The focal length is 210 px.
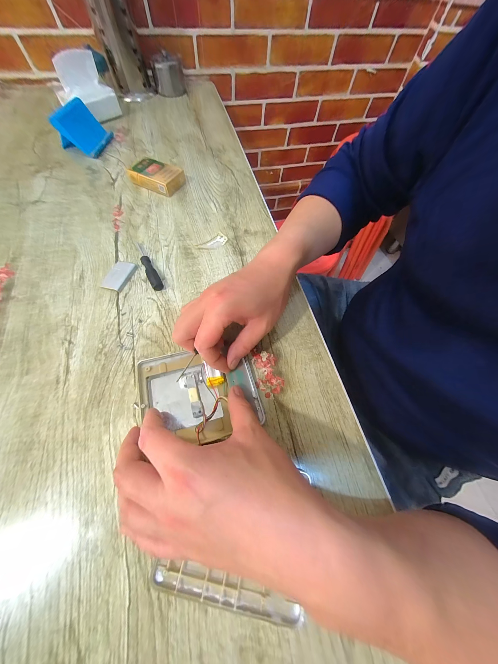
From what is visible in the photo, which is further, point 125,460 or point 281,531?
point 125,460

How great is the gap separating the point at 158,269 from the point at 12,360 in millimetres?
205

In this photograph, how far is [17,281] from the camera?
0.980ft

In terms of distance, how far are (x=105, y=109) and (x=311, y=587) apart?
2.789ft

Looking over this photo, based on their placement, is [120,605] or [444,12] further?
[444,12]

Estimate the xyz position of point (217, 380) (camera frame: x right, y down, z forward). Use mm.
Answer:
(-36, 56, 242)

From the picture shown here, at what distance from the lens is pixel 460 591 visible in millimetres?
131

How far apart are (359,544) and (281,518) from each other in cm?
4.8

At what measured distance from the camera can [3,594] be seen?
0.557ft

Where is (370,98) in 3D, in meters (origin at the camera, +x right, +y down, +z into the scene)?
(0.471, -0.907, 0.823)

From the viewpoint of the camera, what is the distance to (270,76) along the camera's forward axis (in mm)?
696

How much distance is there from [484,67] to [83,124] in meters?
0.619

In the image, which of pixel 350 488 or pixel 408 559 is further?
pixel 350 488

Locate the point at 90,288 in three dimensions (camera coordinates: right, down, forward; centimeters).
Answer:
(-22.5, -6.1, 30.0)

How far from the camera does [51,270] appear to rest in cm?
30.9

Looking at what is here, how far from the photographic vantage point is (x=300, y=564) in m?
0.121

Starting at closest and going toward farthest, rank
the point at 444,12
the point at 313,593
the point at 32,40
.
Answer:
1. the point at 313,593
2. the point at 32,40
3. the point at 444,12

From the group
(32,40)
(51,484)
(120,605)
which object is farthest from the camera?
(32,40)

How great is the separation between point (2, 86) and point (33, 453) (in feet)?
3.134

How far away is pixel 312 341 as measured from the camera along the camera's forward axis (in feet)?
0.910

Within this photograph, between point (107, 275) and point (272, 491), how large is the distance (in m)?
0.339

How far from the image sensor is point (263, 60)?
659mm

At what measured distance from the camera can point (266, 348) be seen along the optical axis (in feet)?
0.893
